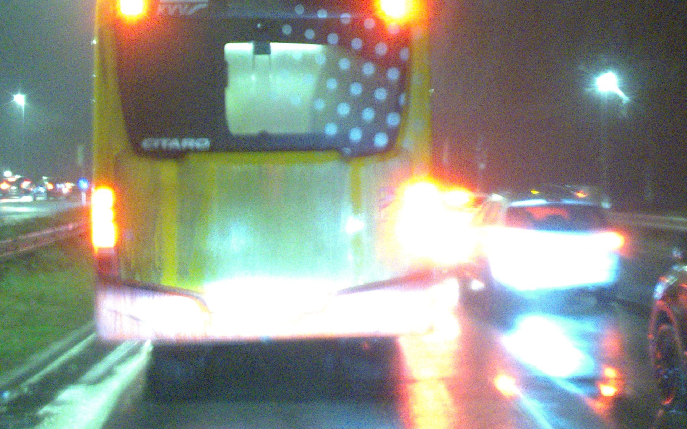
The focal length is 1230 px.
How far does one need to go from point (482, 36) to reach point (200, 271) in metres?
44.2

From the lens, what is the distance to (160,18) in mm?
8678

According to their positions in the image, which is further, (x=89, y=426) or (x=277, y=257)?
(x=277, y=257)

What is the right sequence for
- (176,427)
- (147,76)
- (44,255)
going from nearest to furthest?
(176,427), (147,76), (44,255)

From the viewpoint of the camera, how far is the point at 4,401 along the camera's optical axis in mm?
8755

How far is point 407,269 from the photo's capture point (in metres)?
8.83

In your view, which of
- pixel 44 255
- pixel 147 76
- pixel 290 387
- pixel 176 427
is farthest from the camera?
pixel 44 255

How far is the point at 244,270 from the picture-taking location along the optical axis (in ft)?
28.7

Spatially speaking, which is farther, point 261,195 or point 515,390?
point 515,390

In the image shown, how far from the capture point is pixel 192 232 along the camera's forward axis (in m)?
8.73

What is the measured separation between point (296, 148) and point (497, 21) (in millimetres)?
43868

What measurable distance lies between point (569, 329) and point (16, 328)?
681 centimetres

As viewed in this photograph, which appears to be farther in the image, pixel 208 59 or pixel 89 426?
pixel 208 59

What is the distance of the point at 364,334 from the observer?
8794mm

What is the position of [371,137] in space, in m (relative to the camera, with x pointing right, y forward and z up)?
(0.22, 8.81, 0.52)

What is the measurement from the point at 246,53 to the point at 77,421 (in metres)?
2.79

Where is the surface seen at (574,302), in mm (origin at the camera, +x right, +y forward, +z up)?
(2917, 15356, -1149)

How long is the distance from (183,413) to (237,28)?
273 centimetres

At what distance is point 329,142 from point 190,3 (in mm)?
1402

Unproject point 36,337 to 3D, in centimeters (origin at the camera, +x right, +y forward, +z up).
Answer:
(-293, 1179, -122)

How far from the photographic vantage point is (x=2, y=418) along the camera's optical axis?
832 cm

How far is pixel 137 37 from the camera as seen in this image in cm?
876

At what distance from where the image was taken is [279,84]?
8.74m
